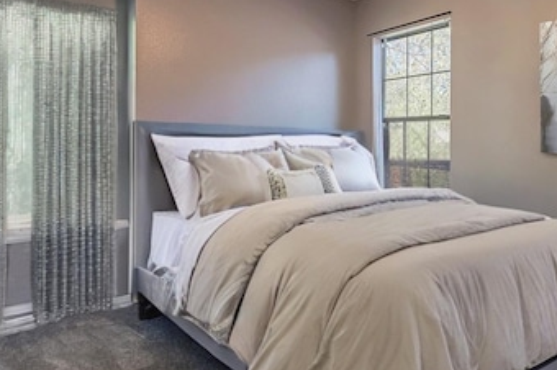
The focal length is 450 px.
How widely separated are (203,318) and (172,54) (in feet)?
6.66

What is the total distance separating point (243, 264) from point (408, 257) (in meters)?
0.75

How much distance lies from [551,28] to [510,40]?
32 centimetres

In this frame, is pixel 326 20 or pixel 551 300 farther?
pixel 326 20

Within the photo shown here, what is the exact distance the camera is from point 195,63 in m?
3.54

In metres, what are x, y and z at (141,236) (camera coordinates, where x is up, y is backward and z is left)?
(-0.32, -3.32, 0.86)

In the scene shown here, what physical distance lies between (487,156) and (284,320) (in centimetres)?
231

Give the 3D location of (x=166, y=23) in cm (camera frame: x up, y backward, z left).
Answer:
(118, -341, 78)

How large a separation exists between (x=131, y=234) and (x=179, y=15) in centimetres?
160

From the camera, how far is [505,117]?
10.1 feet

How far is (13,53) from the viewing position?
309 centimetres

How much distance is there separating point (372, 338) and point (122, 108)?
8.86 feet

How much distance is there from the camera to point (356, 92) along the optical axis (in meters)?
4.42

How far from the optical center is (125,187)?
3516mm

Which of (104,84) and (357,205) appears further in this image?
(104,84)

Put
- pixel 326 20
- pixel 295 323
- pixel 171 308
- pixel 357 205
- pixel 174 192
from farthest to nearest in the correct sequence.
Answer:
pixel 326 20
pixel 174 192
pixel 171 308
pixel 357 205
pixel 295 323

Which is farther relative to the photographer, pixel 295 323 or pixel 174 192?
pixel 174 192

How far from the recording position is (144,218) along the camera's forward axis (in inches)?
131

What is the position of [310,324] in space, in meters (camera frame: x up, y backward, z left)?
(-0.45, -1.57, -0.12)

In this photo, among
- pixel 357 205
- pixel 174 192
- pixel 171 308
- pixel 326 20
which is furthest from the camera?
pixel 326 20

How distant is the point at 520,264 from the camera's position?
5.32 ft

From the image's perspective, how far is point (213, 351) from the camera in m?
2.24

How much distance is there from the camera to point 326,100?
426 cm
